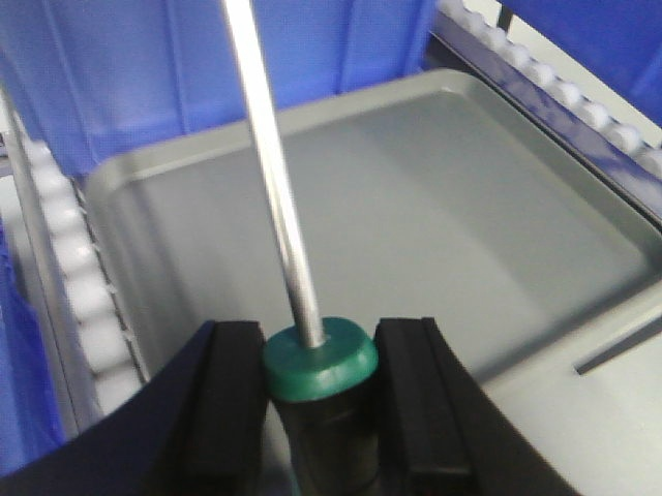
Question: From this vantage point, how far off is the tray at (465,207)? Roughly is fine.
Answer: Estimated at 38 centimetres.

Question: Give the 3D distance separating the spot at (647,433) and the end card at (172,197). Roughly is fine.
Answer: I don't see any end card in this image.

